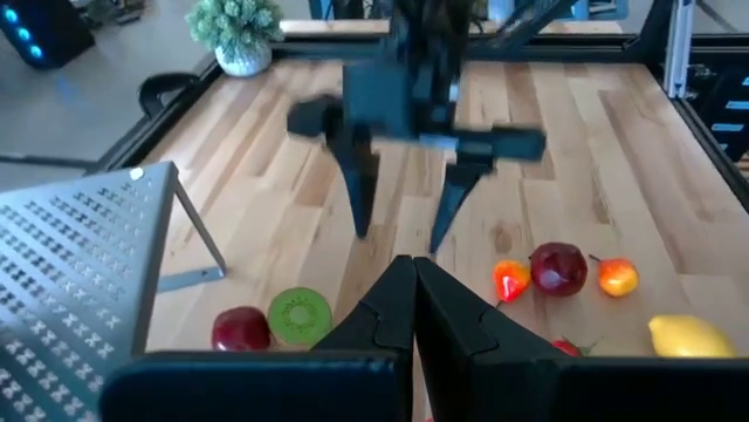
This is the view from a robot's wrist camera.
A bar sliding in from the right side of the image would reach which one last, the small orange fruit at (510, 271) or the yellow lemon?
the small orange fruit
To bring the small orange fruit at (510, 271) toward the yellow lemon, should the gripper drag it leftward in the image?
no
